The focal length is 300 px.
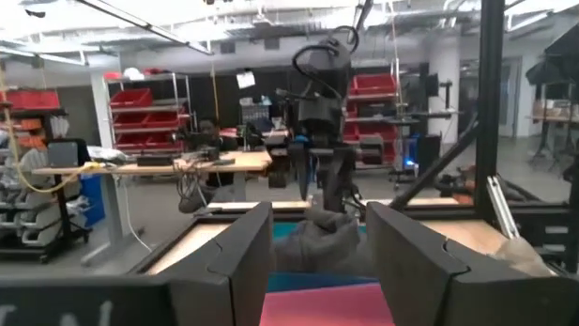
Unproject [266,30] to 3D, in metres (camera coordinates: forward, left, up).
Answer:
(5.016, 0.387, 2.185)

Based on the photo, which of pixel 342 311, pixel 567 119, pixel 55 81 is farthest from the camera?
pixel 55 81

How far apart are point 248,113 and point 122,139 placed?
2136 millimetres

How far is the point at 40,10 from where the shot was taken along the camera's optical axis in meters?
4.128

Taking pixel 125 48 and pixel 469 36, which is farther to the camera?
pixel 125 48

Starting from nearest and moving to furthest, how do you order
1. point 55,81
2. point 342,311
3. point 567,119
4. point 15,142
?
point 342,311 < point 15,142 < point 567,119 < point 55,81

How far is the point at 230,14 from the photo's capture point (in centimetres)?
454.6

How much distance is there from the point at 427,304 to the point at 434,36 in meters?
5.123

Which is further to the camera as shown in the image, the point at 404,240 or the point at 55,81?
the point at 55,81

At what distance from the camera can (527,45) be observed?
14.472ft

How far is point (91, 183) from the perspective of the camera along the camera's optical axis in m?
3.517

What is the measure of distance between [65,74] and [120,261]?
12.769ft

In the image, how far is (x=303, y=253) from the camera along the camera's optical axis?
0.432m

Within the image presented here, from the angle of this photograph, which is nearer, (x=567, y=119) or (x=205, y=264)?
(x=205, y=264)

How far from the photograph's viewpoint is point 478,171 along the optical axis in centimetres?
72.2

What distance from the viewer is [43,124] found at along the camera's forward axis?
2728mm

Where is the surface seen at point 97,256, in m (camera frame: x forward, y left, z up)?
(2.816, 1.789, -0.873)

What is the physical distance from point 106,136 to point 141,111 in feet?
2.569

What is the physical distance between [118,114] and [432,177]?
17.685 ft

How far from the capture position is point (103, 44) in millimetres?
5157

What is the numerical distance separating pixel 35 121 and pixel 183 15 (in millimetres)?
2683

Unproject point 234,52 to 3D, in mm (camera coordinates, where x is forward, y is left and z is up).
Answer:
(5193, 944, 1890)

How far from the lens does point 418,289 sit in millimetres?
70
